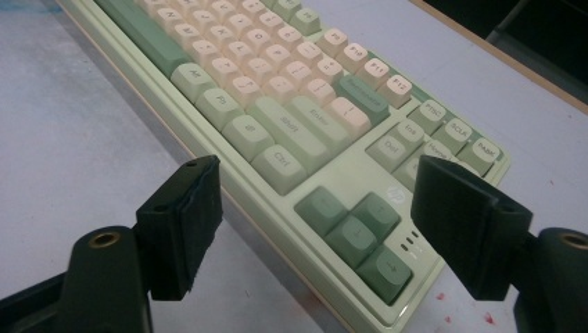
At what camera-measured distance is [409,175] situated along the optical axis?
15.9cm

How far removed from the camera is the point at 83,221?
0.132 m

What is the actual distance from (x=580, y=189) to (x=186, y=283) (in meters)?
0.318

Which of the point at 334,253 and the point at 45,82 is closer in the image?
the point at 334,253

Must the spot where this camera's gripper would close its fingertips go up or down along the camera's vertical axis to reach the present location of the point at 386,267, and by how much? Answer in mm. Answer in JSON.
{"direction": "down", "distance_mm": 35}

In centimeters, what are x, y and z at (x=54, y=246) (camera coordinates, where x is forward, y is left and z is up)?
(12.3, 9.8, -3.3)

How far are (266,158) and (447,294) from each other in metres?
0.118

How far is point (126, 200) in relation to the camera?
142 mm

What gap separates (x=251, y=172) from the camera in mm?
144

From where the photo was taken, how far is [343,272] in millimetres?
125

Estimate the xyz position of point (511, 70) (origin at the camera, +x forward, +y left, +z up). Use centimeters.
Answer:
(35.8, -26.0, 11.5)

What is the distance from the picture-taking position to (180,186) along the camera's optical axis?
77mm

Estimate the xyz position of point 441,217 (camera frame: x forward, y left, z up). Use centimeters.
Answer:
(8.6, -4.2, -1.4)

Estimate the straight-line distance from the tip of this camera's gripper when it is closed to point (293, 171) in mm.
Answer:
32

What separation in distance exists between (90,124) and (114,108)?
16 millimetres

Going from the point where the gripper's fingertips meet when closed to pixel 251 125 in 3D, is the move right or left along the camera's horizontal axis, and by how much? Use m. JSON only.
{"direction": "left", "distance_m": 0.030}

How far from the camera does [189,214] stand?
73mm

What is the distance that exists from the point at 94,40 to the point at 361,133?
7.00 inches

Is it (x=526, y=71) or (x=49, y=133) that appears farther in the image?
(x=526, y=71)

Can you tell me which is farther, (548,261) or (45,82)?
(45,82)

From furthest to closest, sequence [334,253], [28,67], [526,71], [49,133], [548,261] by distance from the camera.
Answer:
[526,71] → [28,67] → [49,133] → [334,253] → [548,261]

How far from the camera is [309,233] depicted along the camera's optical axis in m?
0.133

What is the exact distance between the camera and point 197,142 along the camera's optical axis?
15.2 centimetres

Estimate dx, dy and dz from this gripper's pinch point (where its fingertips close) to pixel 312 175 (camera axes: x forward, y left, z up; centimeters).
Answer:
(3.9, -0.1, 0.2)

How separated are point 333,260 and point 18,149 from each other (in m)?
0.157

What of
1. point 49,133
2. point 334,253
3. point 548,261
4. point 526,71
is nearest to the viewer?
point 548,261

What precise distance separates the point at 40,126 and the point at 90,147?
1.08 inches
